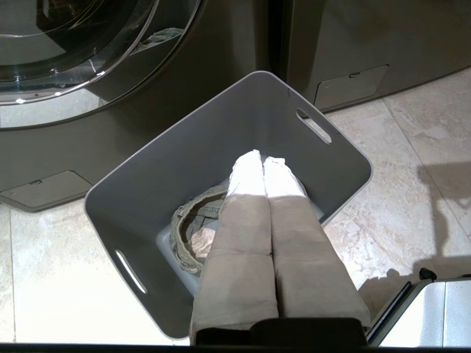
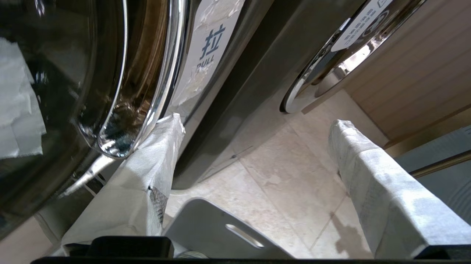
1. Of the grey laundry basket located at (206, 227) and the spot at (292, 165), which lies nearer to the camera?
The grey laundry basket located at (206, 227).
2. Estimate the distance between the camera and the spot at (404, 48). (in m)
1.133 m.
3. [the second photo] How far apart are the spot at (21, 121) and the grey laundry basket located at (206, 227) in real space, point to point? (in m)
0.413 m.
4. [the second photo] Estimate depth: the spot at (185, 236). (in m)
0.537 m.
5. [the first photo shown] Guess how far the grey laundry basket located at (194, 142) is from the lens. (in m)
0.564 m.
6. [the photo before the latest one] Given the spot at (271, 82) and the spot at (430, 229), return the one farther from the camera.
The spot at (430, 229).
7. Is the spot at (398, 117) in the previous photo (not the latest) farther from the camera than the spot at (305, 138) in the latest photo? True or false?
False.
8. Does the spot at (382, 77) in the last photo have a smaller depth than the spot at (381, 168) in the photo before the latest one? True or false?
False.
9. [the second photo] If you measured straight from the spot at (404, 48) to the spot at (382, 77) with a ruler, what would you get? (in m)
0.163 m.
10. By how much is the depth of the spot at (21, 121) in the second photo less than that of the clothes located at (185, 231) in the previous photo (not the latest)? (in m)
0.573 m.
